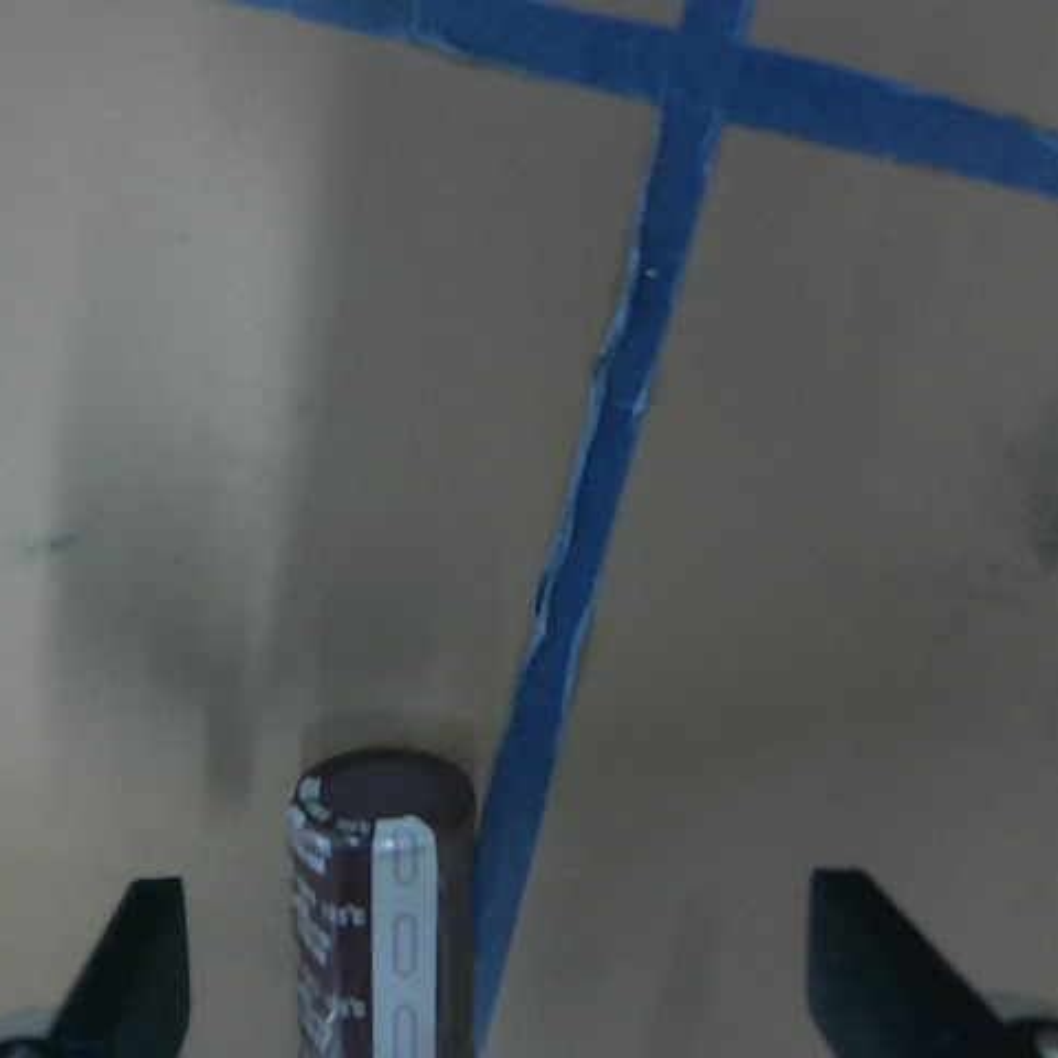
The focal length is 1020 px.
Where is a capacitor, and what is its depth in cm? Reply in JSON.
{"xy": [382, 816], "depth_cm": 16.4}
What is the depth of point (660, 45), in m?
0.151
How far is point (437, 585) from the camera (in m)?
0.174
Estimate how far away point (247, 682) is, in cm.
17.9
